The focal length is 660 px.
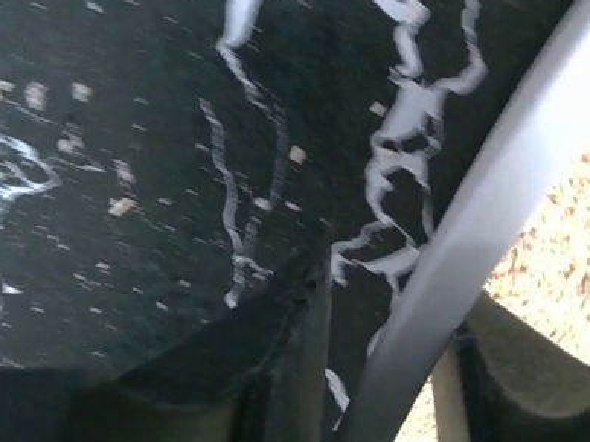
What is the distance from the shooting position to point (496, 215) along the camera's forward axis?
0.083 m

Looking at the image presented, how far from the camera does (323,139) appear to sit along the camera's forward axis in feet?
0.556

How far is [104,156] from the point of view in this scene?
18.0 cm

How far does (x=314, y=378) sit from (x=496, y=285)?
0.265 ft

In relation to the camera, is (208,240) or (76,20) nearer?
(76,20)

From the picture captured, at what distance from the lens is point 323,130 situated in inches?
6.62

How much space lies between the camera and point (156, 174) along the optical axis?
18.2cm

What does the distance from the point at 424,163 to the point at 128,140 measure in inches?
3.03

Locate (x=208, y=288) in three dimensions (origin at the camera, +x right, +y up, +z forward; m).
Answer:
(-0.025, -0.019, 0.200)

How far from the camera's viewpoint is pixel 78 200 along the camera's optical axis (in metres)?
0.189

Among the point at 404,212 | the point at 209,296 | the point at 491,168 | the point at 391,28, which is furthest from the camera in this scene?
the point at 209,296

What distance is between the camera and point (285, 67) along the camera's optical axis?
16.1cm

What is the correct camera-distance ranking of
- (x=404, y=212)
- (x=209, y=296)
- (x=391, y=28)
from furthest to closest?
1. (x=209, y=296)
2. (x=404, y=212)
3. (x=391, y=28)

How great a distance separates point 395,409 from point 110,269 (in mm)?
122

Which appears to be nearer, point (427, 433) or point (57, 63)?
point (57, 63)

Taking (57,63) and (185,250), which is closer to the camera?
(57,63)

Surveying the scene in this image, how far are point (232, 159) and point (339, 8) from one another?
4.9 cm

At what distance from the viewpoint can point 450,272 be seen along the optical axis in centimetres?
8.8

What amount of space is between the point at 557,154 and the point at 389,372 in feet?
0.132

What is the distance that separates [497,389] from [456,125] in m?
0.105

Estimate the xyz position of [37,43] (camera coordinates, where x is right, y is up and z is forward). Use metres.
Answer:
(-0.061, 0.043, 0.166)

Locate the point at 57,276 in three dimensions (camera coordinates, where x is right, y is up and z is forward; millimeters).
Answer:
(-68, -16, 204)

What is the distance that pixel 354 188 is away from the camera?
0.176 metres
